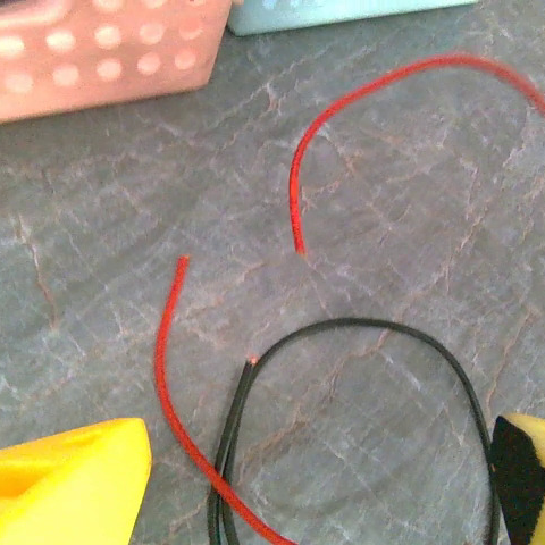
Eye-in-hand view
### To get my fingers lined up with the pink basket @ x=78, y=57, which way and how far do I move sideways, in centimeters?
left: 8.1 cm

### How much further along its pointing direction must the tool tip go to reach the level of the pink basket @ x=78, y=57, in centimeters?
roughly 9.5 cm

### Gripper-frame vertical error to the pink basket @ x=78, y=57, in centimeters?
up: 7.3 cm

